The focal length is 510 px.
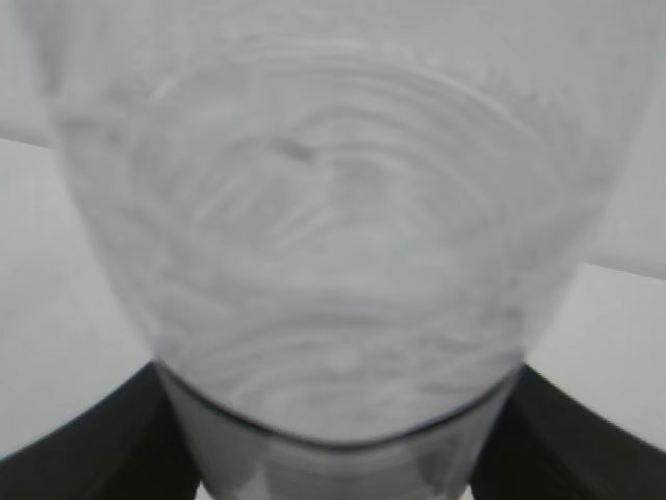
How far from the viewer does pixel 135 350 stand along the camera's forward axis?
332mm

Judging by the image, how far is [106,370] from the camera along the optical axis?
0.318 meters

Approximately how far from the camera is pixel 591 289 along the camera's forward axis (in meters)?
0.409

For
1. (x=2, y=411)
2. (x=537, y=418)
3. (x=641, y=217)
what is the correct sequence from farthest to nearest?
(x=641, y=217) → (x=2, y=411) → (x=537, y=418)

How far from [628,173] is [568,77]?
0.098 metres

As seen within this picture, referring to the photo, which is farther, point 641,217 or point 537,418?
point 641,217

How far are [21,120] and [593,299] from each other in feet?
1.925

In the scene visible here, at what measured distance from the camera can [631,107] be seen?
1.218 ft

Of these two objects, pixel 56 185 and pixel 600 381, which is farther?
pixel 56 185

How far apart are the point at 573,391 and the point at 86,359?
30.6 centimetres

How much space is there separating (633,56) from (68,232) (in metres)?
0.457

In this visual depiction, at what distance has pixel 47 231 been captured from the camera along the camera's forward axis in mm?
438

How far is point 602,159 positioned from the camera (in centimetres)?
39.3

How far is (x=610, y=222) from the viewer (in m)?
0.428

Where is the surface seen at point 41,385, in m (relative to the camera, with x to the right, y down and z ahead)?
(-0.175, 0.092, 0.306)

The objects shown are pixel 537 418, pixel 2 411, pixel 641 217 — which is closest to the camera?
pixel 537 418

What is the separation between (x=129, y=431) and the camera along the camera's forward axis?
0.073 m

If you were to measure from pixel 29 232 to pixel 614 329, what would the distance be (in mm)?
469

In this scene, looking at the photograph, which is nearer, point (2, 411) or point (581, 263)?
point (2, 411)

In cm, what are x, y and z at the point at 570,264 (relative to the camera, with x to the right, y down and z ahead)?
(19.1, 2.7, 41.6)

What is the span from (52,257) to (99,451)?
15.41 inches

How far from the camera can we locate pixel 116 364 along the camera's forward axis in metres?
0.322

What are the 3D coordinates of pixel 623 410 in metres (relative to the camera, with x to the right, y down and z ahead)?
(0.174, 0.108, 0.310)
